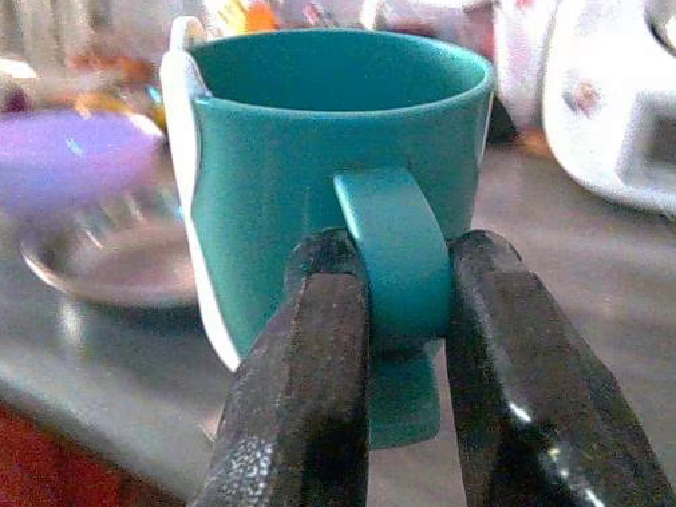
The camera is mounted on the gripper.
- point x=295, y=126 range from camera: 100 mm
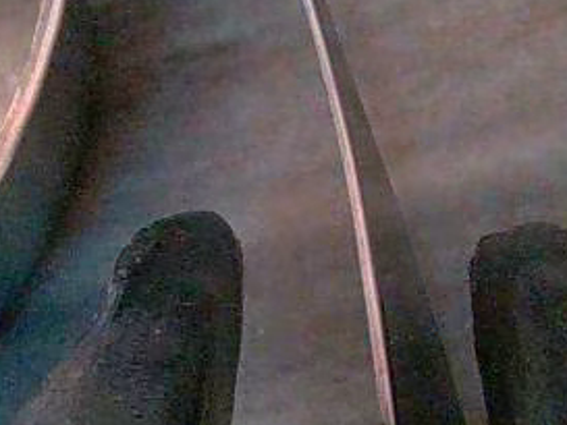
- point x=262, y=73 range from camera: 148 mm
